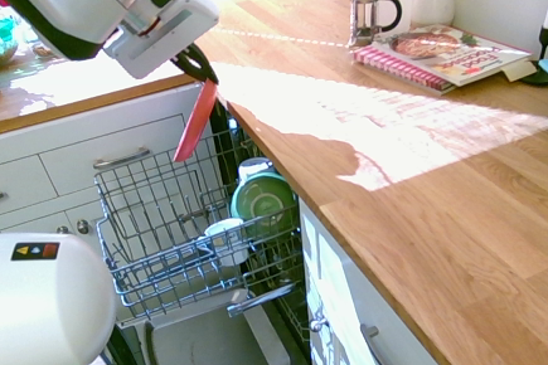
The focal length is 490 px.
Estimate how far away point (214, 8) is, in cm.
81.5
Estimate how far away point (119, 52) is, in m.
0.848
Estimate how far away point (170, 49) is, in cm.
85.1
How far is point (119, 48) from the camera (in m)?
0.843
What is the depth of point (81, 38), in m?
0.661
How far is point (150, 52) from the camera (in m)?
0.853
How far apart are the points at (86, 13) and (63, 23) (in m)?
0.040
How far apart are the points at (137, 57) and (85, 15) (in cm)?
20.8
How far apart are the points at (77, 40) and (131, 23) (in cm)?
14.4
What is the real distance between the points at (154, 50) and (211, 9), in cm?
12.7
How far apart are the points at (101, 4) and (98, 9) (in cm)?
0.7
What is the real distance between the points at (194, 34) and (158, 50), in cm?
7.3
